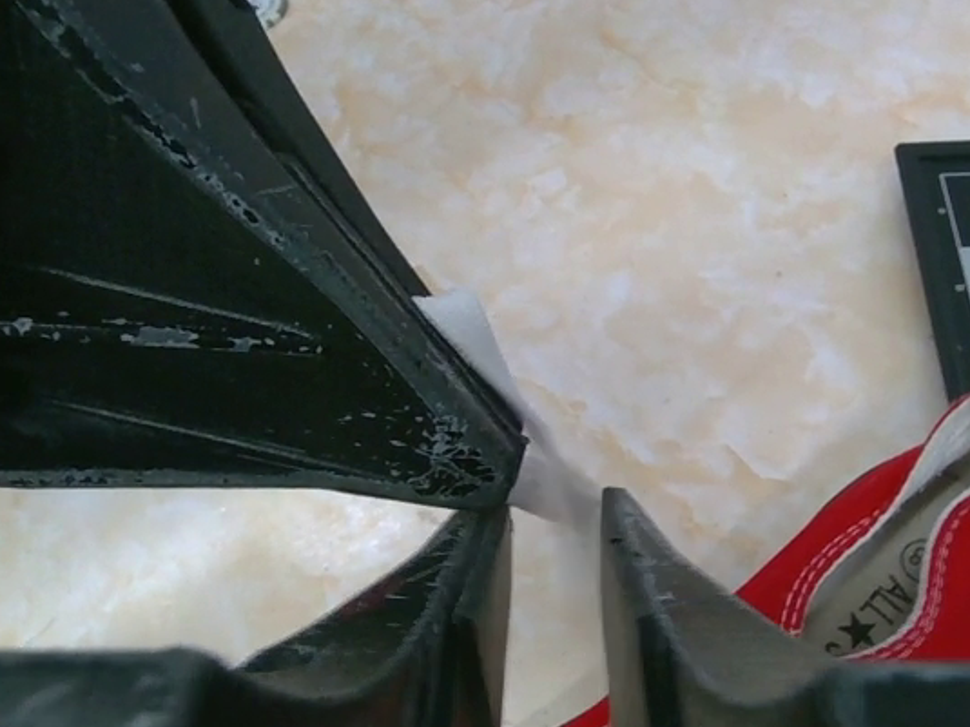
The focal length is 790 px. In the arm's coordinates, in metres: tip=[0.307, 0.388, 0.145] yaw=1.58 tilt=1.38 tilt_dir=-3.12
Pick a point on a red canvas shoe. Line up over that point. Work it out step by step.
Red canvas shoe: at (909, 581)
Going straight down, the gripper lands at: (550, 505)
Offset right in the picture ≈ 0.084 m
Offset up in the picture ≈ -0.002 m
Picture right, in the arm's axes = (cos(yaw), sin(yaw)) = (cos(1.58), sin(1.58)) = (-0.009, 1.000)
Picture up, in the arm's axes = (-sin(yaw), cos(yaw)) = (-1.000, -0.009)
Move = offset right · picture right + offset up · picture up = 0.084 · (-0.009, 1.000) + (-0.002) · (-1.000, -0.009) = (0.001, 0.084) m
Target = tip + move = (0.307, 0.388) + (0.001, 0.084) = (0.308, 0.472) m
Distance to move = √(0.001² + 0.084²) = 0.084 m
Lined up before the move (within 0.02 m)? 0.084 ≥ 0.02, so no
